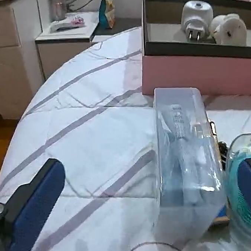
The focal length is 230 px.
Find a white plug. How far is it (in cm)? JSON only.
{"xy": [194, 19], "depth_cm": 33.5}
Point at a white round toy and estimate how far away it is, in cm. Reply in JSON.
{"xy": [229, 29], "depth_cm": 30.1}
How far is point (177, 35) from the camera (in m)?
0.367
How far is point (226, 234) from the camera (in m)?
0.123
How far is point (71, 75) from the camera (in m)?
0.263
